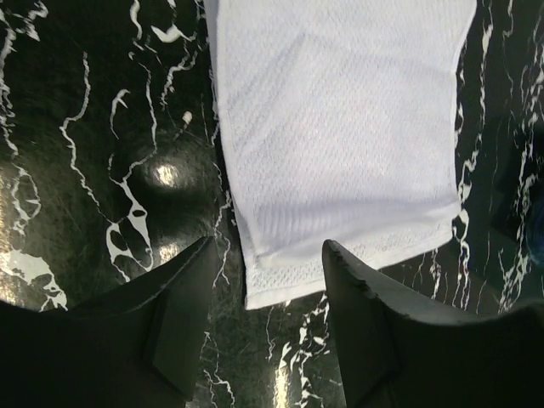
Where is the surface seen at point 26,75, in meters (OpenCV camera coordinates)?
(-0.124, -0.066, 0.164)

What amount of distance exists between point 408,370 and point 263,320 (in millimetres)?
204

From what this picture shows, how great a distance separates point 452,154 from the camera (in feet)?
1.09

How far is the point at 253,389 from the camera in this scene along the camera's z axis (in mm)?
260

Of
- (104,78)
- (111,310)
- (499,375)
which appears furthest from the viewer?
(104,78)

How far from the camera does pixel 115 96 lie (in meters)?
0.18

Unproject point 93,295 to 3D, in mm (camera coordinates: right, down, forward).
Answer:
(-106, 52, 194)

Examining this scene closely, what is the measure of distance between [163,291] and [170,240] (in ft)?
0.43

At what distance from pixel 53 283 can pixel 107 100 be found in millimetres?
106

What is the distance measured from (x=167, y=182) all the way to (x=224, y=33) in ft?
0.33

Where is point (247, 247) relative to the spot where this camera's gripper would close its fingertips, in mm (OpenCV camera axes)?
(-16, 10, 89)

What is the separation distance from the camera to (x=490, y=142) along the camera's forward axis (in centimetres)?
36.6

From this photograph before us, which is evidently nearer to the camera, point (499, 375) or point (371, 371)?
point (499, 375)

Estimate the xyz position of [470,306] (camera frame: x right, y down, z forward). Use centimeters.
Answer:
(23.8, 12.0, 39.6)

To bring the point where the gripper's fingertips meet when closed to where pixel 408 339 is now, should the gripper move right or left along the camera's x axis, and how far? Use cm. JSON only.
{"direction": "right", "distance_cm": 2.7}

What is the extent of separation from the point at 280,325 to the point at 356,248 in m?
0.09

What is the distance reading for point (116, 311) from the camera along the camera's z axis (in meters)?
0.07

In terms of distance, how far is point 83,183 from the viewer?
0.18 m

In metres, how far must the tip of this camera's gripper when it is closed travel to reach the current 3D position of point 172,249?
0.09

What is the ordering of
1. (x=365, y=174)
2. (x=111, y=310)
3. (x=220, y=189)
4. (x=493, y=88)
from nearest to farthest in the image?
(x=111, y=310)
(x=220, y=189)
(x=365, y=174)
(x=493, y=88)

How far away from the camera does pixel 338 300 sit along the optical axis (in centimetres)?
12.3

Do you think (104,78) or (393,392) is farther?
(104,78)

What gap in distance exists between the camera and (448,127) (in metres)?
0.32

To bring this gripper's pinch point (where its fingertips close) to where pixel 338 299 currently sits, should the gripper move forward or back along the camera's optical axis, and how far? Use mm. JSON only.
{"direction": "back", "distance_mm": 26}

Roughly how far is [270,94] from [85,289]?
0.17 m

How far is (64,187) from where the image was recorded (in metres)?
0.18

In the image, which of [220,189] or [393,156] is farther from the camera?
[393,156]
